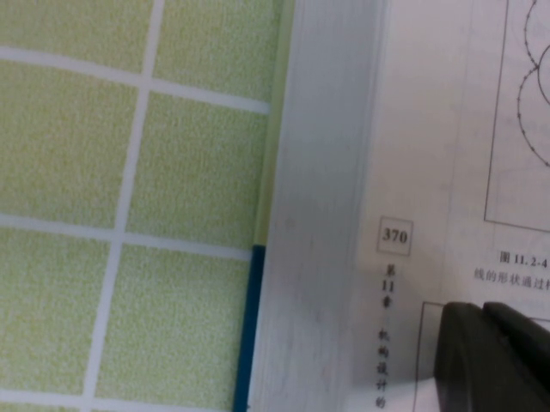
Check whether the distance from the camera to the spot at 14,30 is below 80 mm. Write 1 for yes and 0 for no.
0
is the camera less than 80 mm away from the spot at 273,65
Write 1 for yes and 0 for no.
0
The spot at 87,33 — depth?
146 mm
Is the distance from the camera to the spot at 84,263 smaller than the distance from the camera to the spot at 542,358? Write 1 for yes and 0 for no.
0
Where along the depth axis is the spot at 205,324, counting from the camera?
139 mm
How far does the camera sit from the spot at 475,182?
131 mm
